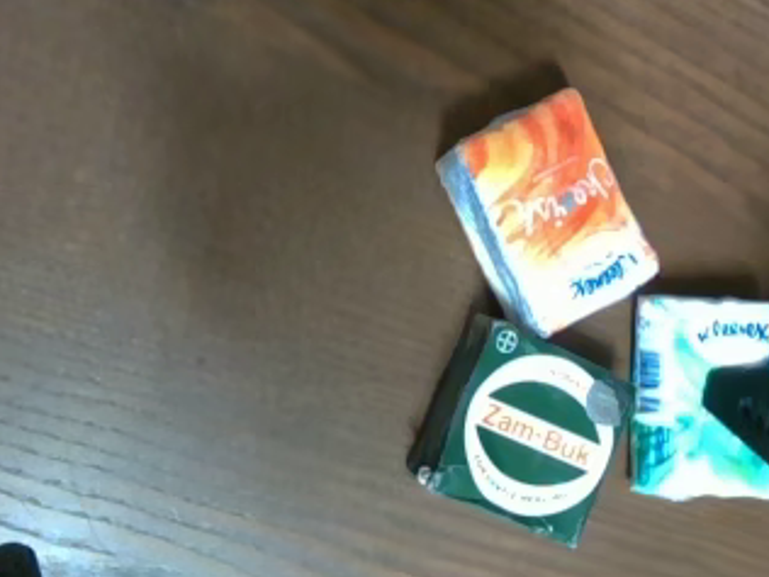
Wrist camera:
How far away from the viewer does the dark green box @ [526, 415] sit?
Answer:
273 millimetres.
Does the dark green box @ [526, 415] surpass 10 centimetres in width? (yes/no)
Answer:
No.
